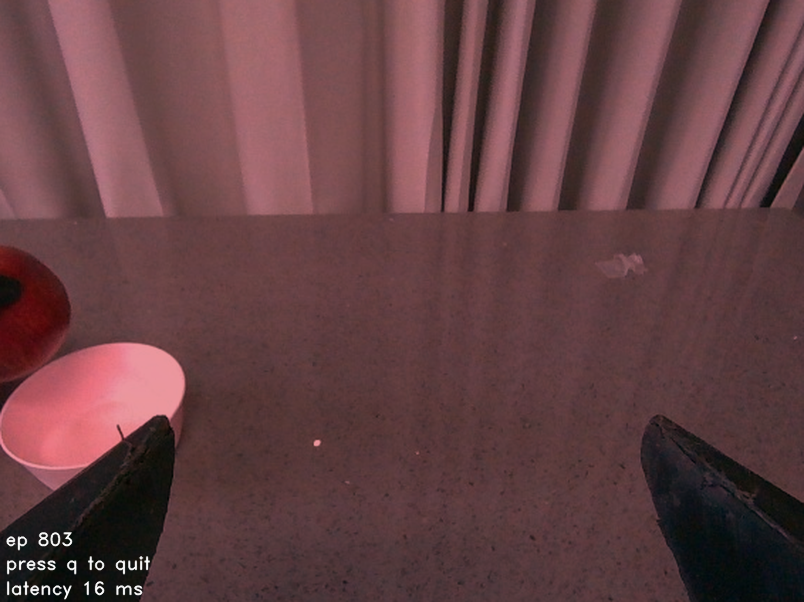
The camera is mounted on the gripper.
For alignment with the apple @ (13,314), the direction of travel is left.
